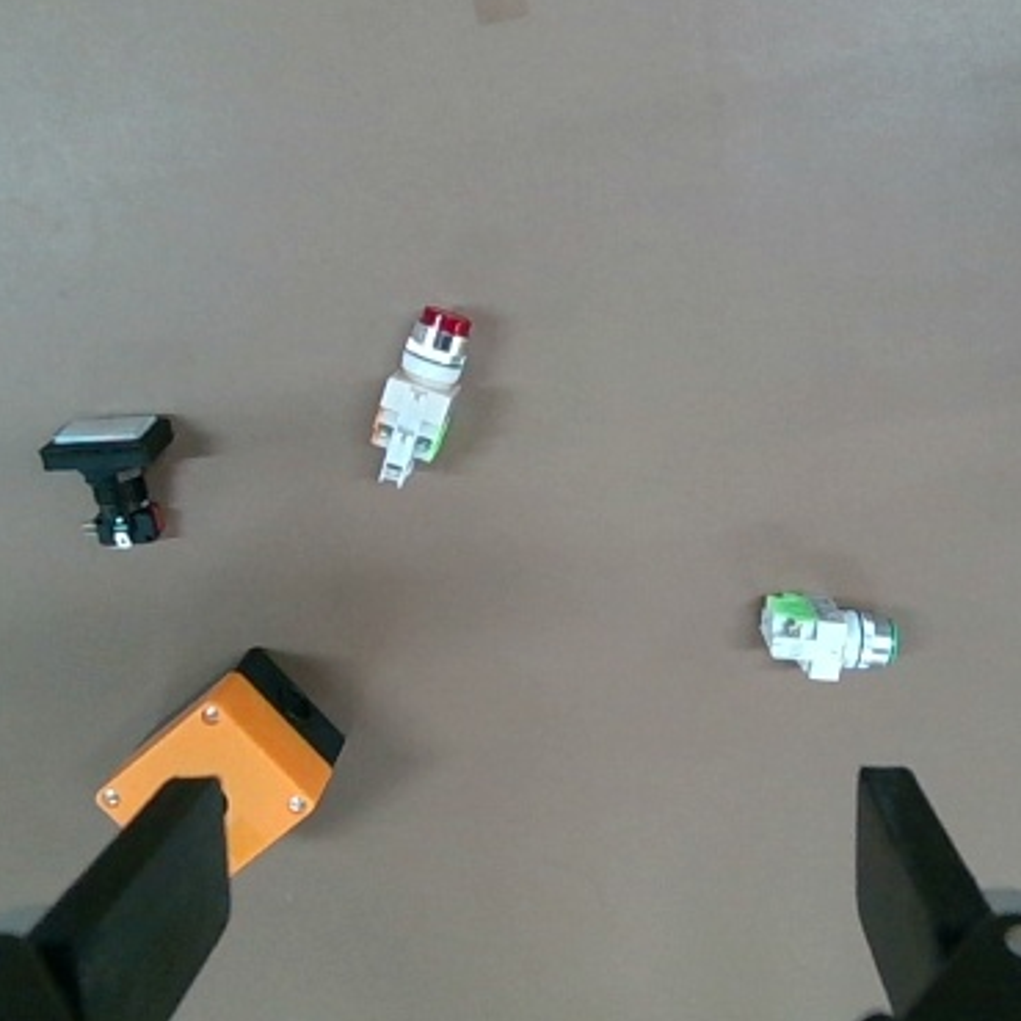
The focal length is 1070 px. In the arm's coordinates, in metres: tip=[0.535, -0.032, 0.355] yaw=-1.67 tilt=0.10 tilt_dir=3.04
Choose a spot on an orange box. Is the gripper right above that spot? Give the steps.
Orange box: at (255, 732)
Where the gripper would land: (594, 378)
Gap right in the picture ~ -0.158 m
Gap up in the picture ~ -0.151 m
Picture right, in the arm's axes = (cos(yaw), sin(yaw)) = (cos(-1.67), sin(-1.67)) = (-0.099, -0.995)
Picture up, in the arm's axes = (-sin(yaw), cos(yaw)) = (0.995, -0.099)
Move = gap right * picture right + gap up * picture up = -0.158 * (-0.099, -0.995) + (-0.151) * (0.995, -0.099) = (-0.135, 0.172) m
Goal = tip + move = (0.535, -0.032) + (-0.135, 0.172) = (0.400, 0.140) m
Distance to move = sqrt((-0.135)**2 + 0.172**2) = 0.219 m
Lined up (within 0.02 m)? 0.219 >= 0.02, so no
